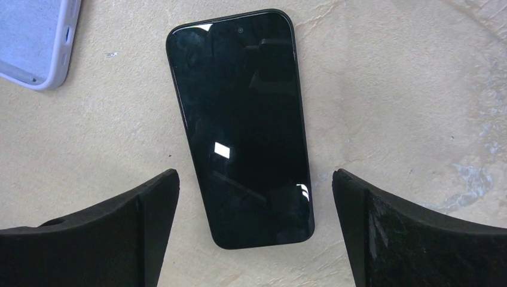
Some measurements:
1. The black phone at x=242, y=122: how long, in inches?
5.8 inches.
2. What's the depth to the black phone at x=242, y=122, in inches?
6.1 inches.
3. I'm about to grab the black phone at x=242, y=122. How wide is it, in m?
0.072 meters.
